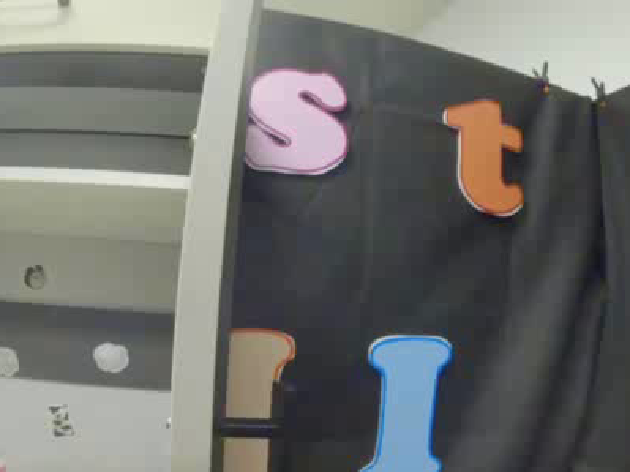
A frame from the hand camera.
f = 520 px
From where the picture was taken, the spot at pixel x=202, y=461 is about 162 mm away.
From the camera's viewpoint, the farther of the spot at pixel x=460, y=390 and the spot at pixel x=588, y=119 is the spot at pixel x=588, y=119.
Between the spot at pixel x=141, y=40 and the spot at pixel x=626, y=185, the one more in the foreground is the spot at pixel x=141, y=40.
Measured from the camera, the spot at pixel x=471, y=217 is 904 mm away.
